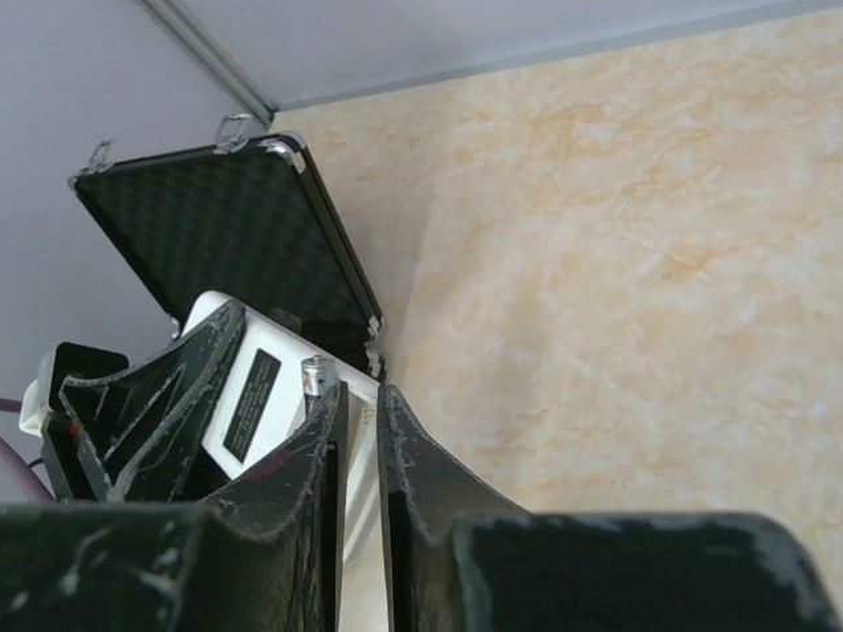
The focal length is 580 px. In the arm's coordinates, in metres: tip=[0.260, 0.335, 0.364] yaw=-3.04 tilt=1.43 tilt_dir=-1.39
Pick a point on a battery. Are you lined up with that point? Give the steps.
Battery: at (317, 367)
Where the gripper would land if lowered vertically: (381, 409)
Offset right in the picture ≈ -0.021 m
Offset up in the picture ≈ 0.018 m
Picture right, in the arm's axes = (cos(yaw), sin(yaw)) = (cos(-3.04), sin(-3.04)) = (-0.995, -0.101)
Picture up, in the arm's axes = (-sin(yaw), cos(yaw)) = (0.101, -0.995)
Move = offset right × picture right + offset up × picture up = -0.021 × (-0.995, -0.101) + 0.018 × (0.101, -0.995) = (0.023, -0.016) m
New position = tip + move = (0.260, 0.335) + (0.023, -0.016) = (0.283, 0.319) m
Length of the move = √(0.023² + (-0.016)²) = 0.028 m
Lined up (within 0.02 m)? 0.028 ≥ 0.02, so no
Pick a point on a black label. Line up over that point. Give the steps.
Black label: at (267, 366)
Where the gripper would land if lowered vertically: (381, 409)
Offset right in the picture ≈ -0.047 m
Offset up in the picture ≈ 0.028 m
Picture right, in the arm's axes = (cos(yaw), sin(yaw)) = (cos(-3.04), sin(-3.04)) = (-0.995, -0.101)
Picture up, in the arm's axes = (-sin(yaw), cos(yaw)) = (0.101, -0.995)
Move = offset right × picture right + offset up × picture up = -0.047 × (-0.995, -0.101) + 0.028 × (0.101, -0.995) = (0.050, -0.023) m
New position = tip + move = (0.260, 0.335) + (0.050, -0.023) = (0.310, 0.312) m
Length of the move = √(0.050² + (-0.023)²) = 0.055 m
Lined up to begin with (within 0.02 m)? 0.055 ≥ 0.02, so no
